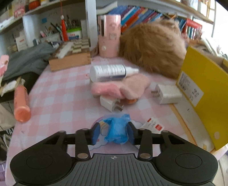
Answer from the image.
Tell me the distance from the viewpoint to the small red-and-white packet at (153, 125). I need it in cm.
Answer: Around 16.4 cm.
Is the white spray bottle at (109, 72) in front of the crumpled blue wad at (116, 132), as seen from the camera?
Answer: no
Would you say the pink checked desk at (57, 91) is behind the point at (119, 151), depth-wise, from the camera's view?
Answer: yes
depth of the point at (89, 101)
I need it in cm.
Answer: About 22.5 cm.
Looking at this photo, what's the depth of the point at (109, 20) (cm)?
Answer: About 28.6 cm from the camera.
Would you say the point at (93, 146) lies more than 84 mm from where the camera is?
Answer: yes
